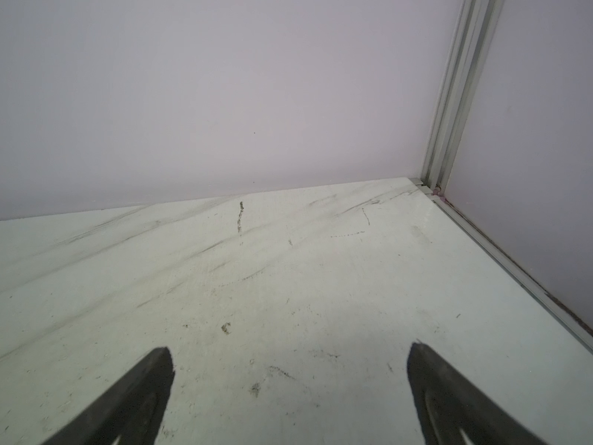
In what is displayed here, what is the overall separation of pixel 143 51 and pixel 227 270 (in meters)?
0.275

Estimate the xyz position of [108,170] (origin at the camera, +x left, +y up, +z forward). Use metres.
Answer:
(0.292, 0.075, 0.372)

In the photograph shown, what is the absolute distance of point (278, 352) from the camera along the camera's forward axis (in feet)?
0.674

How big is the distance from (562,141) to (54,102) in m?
0.593

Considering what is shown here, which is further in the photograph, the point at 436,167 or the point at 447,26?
the point at 436,167

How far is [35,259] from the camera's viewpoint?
0.297 m

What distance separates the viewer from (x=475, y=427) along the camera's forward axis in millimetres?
65

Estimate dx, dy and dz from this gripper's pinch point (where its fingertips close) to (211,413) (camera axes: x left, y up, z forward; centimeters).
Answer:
(5.4, -7.5, 7.8)

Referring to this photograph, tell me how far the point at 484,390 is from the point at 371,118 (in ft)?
1.088

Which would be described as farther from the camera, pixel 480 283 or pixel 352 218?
pixel 352 218

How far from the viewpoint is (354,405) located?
177 millimetres

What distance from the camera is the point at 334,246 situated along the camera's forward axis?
30.0cm

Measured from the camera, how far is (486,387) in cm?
18.4

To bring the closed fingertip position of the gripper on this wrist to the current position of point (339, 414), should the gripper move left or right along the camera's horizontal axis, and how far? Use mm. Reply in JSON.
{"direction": "right", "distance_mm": 33}

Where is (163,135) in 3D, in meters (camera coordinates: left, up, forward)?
(0.196, 0.120, 0.356)

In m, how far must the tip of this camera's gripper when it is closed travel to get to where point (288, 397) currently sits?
0.109

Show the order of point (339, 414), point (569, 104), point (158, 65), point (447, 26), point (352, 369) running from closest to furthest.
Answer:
point (339, 414) < point (352, 369) < point (569, 104) < point (158, 65) < point (447, 26)

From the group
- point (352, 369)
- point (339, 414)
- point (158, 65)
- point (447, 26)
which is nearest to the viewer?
point (339, 414)

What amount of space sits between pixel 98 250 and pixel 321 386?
303 mm

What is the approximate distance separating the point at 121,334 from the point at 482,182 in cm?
45.5

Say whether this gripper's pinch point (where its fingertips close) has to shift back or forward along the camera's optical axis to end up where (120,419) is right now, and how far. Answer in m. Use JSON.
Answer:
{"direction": "back", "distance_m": 0.028}

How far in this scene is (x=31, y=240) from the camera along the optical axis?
0.326 m

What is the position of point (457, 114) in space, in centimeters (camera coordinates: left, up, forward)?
(-23.5, 14.9, 37.2)

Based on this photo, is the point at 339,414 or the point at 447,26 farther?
the point at 447,26

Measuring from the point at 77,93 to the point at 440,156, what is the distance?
53.1 cm

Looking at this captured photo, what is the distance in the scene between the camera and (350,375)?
0.627 feet

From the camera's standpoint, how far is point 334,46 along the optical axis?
0.327 m
